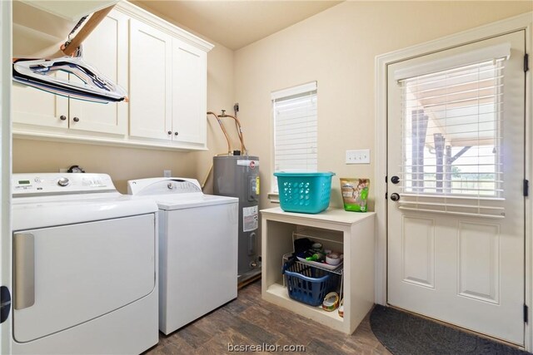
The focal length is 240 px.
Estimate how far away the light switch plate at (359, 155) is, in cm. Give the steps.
Endpoints: (345, 156), (370, 156)
Actual size ≈ 21.6 cm
Apparent size = 370 − 345 = 25 px
Distance from the camera = focal length × actual size ÷ apparent size = 240 × 21.6 ÷ 25 = 207.4 cm
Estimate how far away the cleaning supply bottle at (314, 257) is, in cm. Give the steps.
Endpoints: (305, 257), (324, 257)
Actual size ≈ 16.0 cm
Apparent size = 324 − 305 = 19 px
Distance from the camera = focal length × actual size ÷ apparent size = 240 × 16.0 ÷ 19 = 202.1 cm
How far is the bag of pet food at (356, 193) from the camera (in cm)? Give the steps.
Endpoints: (354, 178), (354, 211)
Actual size ≈ 28.3 cm
Apparent size = 211 − 178 = 33 px
Distance from the camera = focal length × actual size ÷ apparent size = 240 × 28.3 ÷ 33 = 205.8 cm
